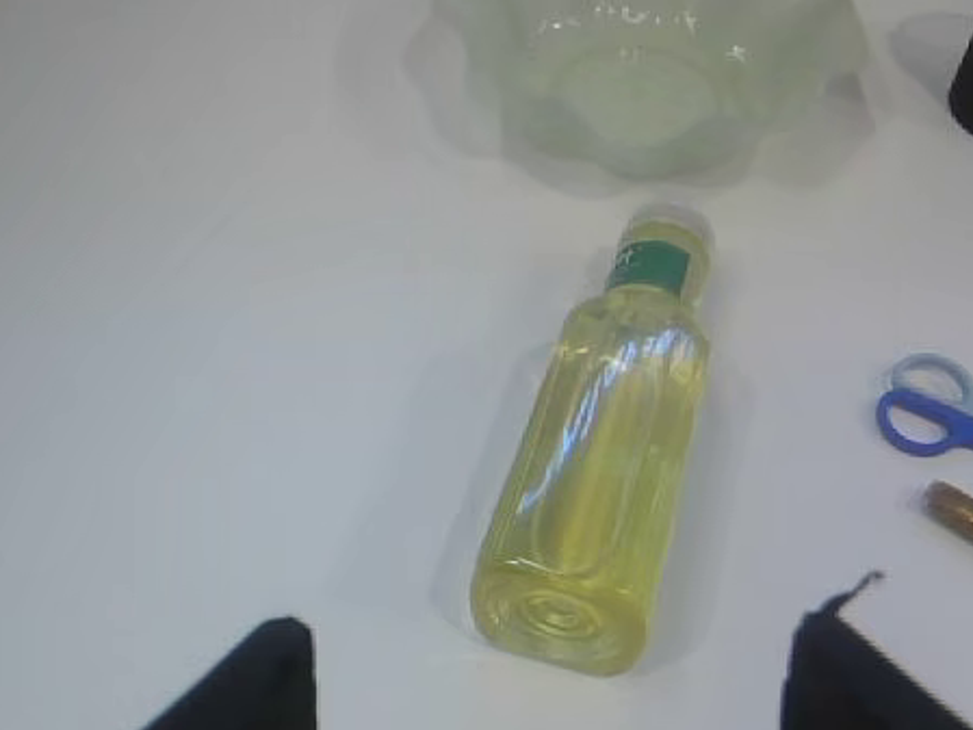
Q: Can I get the width of the yellow bottle?
A: 14.2 cm B: 3.8 cm C: 5.9 cm D: 9.2 cm
A: C: 5.9 cm
Q: Between the yellow bottle and the plate, what's closest to the camera?
A: the plate B: the yellow bottle
A: B: the yellow bottle
